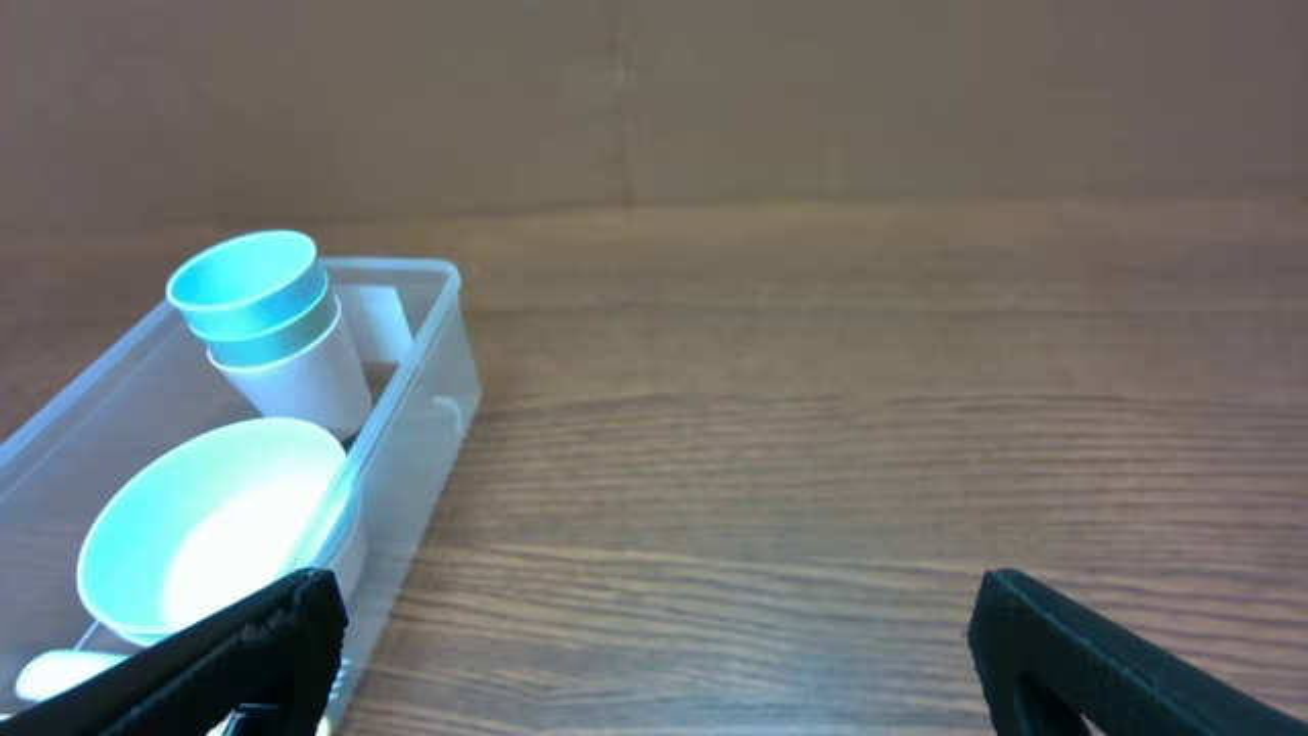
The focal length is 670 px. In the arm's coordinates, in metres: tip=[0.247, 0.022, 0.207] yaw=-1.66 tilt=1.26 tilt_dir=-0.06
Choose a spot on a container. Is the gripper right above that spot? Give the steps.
Container: pixel (152, 397)
Where the gripper would land: below the image
Gap right in the image ~ -0.308 m
Gap up in the image ~ 0.223 m
Image right, in the arm's axes = (cos(yaw), sin(yaw)) = (cos(-1.66), sin(-1.66)) = (-0.089, -0.996)
Image up, in the arm's axes = (-sin(yaw), cos(yaw)) = (0.996, -0.089)
Move = gap right * image right + gap up * image up = -0.308 * (-0.089, -0.996) + 0.223 * (0.996, -0.089) = (0.250, 0.287) m
Target = tip + move = (0.247, 0.022) + (0.250, 0.287) = (0.497, 0.309) m
Distance to move = sqrt(0.250**2 + 0.287**2) = 0.381 m
Lined up (within 0.02 m)? 0.381 >= 0.02, so no
